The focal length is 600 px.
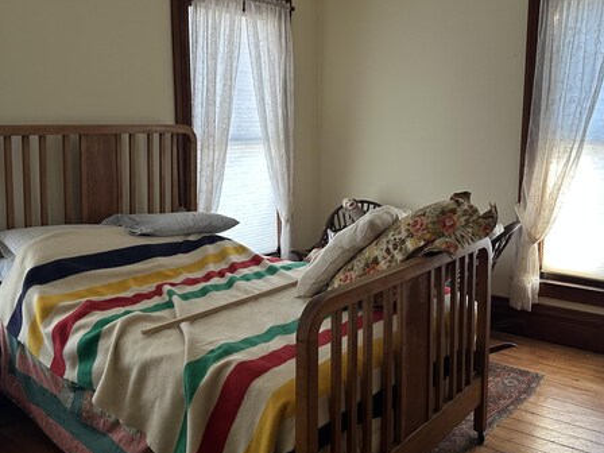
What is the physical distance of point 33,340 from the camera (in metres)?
2.38

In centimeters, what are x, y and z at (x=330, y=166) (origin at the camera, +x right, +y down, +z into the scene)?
(23, -48, 477)

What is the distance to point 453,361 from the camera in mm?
2407

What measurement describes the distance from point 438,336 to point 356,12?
297cm

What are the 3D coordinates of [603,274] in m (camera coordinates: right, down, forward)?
(1.83, 0.29, 3.67)

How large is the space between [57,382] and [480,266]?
5.81ft

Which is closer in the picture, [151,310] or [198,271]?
[151,310]

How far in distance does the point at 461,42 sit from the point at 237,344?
286 centimetres

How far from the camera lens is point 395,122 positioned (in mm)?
4357

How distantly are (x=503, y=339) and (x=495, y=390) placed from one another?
0.85 meters

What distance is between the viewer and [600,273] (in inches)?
145

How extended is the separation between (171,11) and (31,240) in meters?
1.65

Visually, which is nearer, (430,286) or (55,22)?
(430,286)

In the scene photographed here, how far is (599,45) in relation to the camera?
3.41 m

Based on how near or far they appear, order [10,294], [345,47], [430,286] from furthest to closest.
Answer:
[345,47], [10,294], [430,286]

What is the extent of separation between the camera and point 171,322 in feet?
7.17

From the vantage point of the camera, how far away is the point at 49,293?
2.45m

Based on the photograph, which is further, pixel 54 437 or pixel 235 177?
pixel 235 177

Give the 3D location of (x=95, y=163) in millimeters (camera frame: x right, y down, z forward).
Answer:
(-1080, -328, 3128)

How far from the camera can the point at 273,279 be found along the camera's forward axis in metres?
2.85

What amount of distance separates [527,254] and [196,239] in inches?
81.3

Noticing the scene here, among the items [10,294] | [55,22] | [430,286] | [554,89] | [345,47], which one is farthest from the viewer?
[345,47]

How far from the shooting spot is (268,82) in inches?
163
